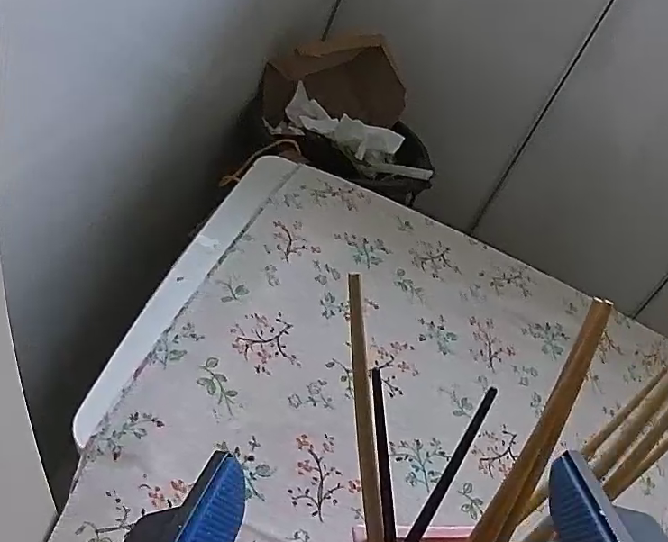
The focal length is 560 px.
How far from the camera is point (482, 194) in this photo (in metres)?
0.999

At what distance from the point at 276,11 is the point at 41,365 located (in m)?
0.488

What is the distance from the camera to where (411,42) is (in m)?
0.880

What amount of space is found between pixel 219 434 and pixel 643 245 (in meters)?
0.915

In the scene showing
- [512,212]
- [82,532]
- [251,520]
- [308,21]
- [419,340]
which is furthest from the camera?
[512,212]

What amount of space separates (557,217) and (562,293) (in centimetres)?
44.0

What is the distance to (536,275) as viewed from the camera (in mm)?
592

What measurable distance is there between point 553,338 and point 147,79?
0.453m

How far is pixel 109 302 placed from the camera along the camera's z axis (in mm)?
570

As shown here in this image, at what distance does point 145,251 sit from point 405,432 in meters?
0.378

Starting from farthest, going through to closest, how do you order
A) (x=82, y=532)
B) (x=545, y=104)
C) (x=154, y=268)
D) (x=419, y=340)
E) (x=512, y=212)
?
1. (x=512, y=212)
2. (x=545, y=104)
3. (x=154, y=268)
4. (x=419, y=340)
5. (x=82, y=532)

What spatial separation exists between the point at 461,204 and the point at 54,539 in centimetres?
90.4

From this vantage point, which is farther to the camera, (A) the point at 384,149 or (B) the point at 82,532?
(A) the point at 384,149

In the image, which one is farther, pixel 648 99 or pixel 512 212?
pixel 512 212

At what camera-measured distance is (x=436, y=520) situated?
0.345 m

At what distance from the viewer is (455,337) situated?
48.3 cm

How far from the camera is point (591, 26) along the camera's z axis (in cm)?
76.7

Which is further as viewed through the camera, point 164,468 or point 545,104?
point 545,104

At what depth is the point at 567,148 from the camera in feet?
2.940

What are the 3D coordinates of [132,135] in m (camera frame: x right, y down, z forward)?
(-0.181, -0.123, 0.467)

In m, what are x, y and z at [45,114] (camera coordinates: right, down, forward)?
(-0.192, -0.106, 0.324)

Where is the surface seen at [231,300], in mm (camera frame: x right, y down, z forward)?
(-79, 21, 421)

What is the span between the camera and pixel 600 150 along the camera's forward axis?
0.877 meters
